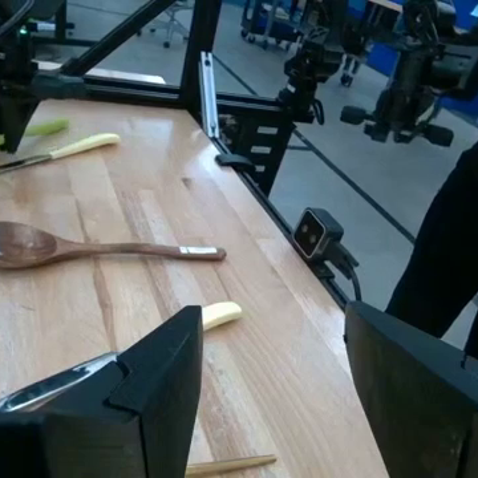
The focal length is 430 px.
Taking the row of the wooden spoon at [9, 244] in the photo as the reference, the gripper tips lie below it.
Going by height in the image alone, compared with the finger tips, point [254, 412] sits lower.
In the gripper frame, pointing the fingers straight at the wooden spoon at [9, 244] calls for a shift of 19.9 centimetres left and 7.0 centimetres down.
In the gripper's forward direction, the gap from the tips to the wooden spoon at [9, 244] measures 24.4 centimetres.
